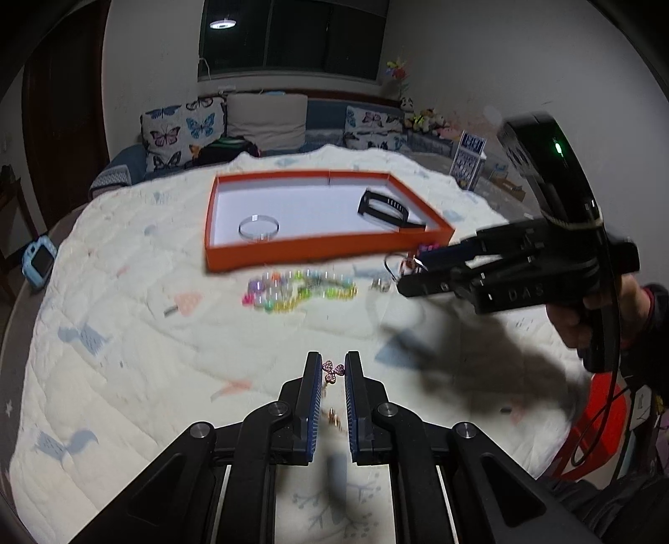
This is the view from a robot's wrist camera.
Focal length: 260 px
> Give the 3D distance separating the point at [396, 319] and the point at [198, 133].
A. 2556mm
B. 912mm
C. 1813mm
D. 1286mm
C
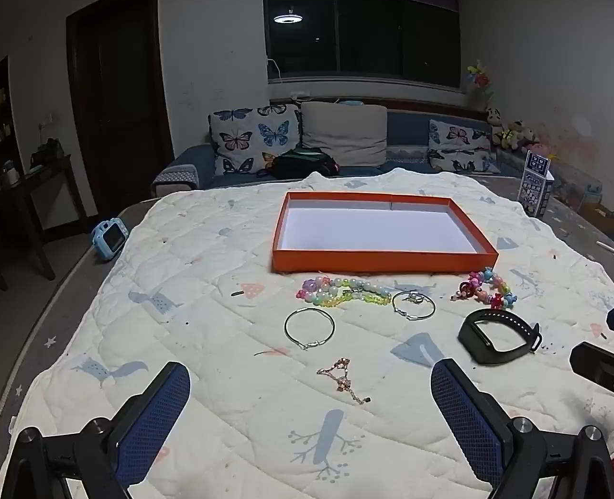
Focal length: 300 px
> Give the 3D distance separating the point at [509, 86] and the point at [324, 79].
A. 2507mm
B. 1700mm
B
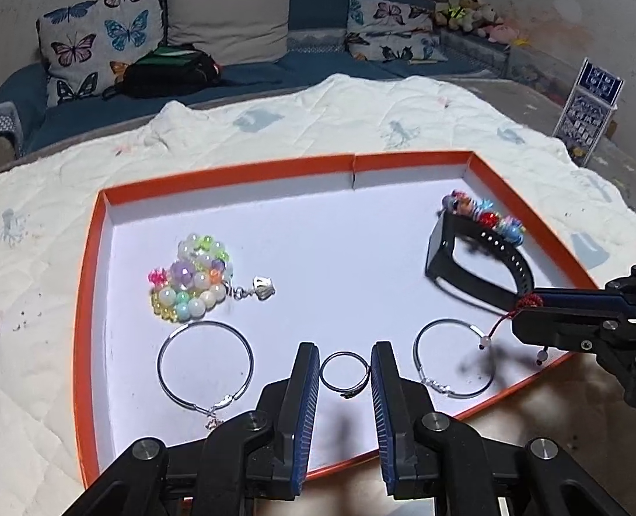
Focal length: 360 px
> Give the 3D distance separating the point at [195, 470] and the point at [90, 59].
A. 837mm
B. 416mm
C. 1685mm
C
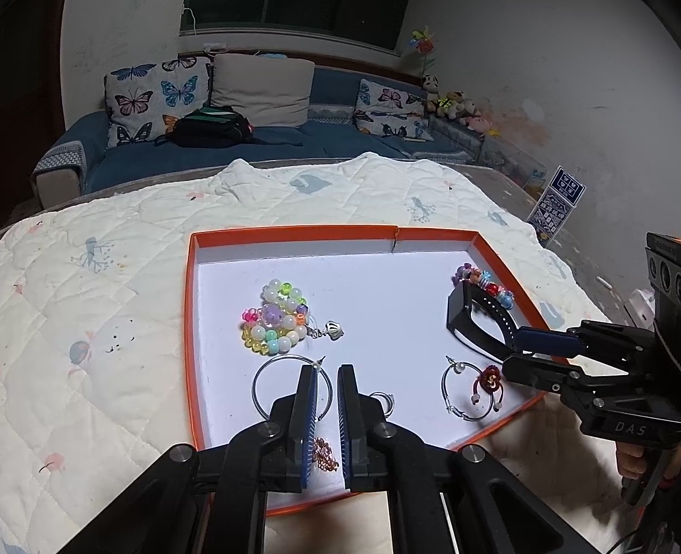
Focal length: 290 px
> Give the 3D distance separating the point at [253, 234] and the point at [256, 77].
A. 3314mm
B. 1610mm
B
